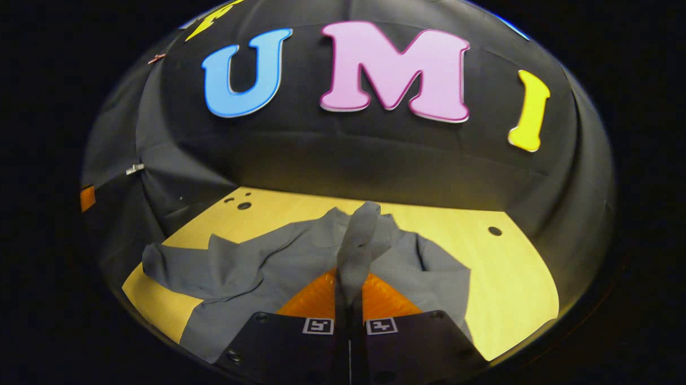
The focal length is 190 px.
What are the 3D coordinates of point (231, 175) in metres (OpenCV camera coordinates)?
(-0.441, -0.078, 0.620)

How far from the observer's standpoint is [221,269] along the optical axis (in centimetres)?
28.1

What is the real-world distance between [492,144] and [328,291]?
1.931 feet

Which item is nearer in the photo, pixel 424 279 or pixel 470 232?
pixel 424 279

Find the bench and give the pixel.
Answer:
(517, 278)

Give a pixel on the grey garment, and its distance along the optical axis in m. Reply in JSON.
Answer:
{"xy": [253, 267], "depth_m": 0.309}

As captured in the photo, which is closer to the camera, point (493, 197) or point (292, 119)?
point (292, 119)

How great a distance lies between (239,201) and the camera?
0.616 meters

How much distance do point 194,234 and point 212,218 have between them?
102mm

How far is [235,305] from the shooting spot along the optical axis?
0.711 ft

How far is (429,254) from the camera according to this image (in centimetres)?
35.0

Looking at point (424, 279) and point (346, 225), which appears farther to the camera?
point (346, 225)

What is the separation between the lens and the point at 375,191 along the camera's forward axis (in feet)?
1.920

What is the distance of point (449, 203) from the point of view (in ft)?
1.857

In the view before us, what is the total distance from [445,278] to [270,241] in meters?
0.395

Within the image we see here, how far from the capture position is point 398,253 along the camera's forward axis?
377mm

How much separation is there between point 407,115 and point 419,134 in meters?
0.069

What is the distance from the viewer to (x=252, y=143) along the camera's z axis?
19.62 inches

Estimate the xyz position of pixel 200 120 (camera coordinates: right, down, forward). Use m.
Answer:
(-0.508, -0.293, 0.442)
